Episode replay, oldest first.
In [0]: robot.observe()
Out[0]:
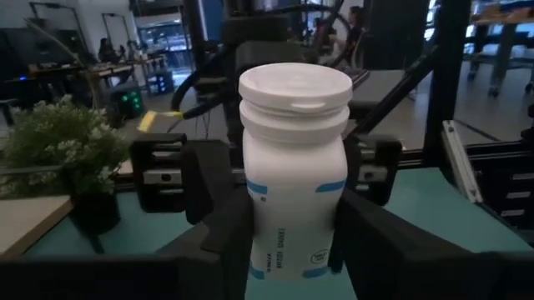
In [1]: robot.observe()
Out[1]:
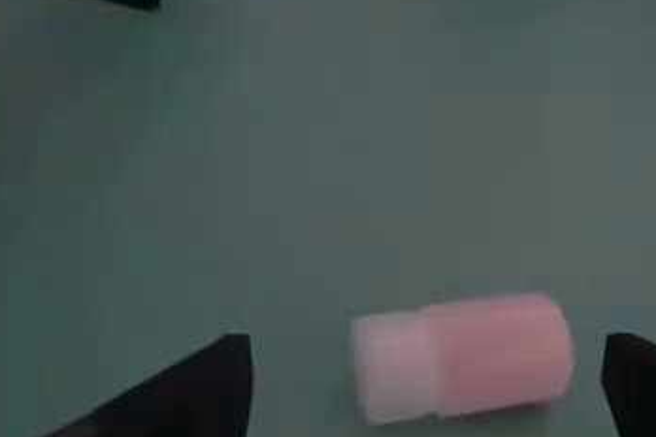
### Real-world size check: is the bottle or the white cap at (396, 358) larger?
The bottle

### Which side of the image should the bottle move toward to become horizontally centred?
Left

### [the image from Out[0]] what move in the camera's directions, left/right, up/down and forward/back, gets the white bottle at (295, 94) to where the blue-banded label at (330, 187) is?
Right 0.012 m, then down 0.027 m, then forward 0.012 m

